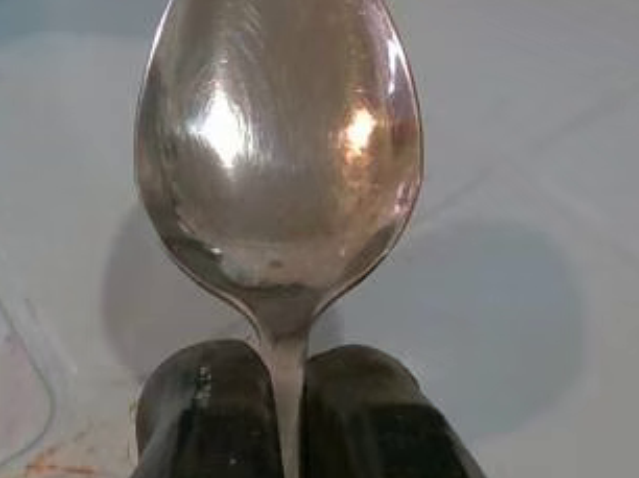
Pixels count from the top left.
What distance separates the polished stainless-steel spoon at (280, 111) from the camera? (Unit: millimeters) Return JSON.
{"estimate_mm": 121}
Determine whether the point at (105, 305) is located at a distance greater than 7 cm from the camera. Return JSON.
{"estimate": true}
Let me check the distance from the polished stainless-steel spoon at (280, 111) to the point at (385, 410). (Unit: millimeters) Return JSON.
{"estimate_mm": 55}
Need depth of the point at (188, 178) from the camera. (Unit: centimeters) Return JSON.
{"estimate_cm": 12.0}
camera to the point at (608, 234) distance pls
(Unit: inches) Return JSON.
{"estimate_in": 7.0}
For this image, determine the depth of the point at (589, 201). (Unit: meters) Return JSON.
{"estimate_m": 0.187}
